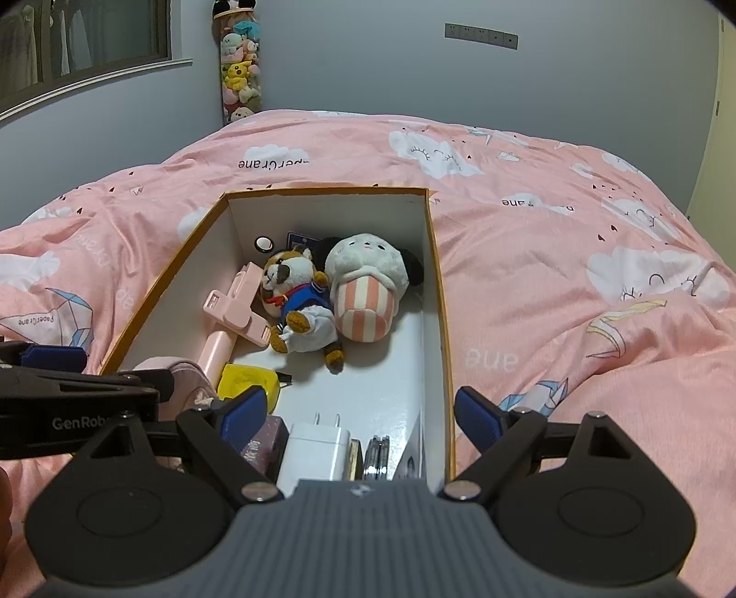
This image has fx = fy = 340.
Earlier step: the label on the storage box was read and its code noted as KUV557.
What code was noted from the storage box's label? KUV557
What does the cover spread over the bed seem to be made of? It seems to be made of soft fabric.
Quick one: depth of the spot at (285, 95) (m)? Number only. 1.927
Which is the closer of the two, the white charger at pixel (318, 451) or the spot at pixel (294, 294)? white charger
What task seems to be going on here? The gripper seems to be picking up or sorting small items in an open box on a bed.
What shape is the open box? The box is rectangular.
